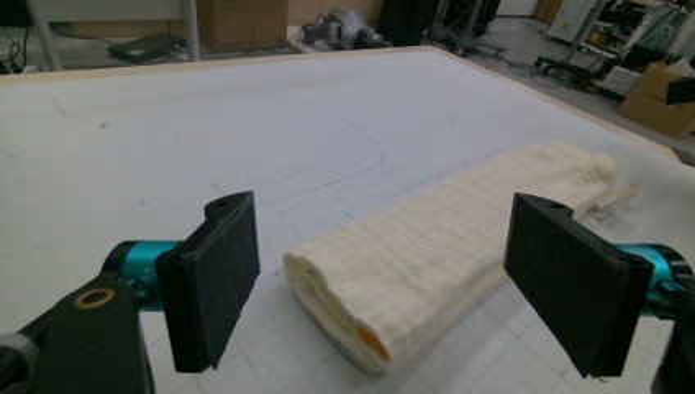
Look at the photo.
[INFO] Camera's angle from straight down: 53 deg
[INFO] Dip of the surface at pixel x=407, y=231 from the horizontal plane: 8 deg
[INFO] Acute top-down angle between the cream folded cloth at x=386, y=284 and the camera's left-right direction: 39 deg
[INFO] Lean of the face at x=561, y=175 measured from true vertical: 70 deg
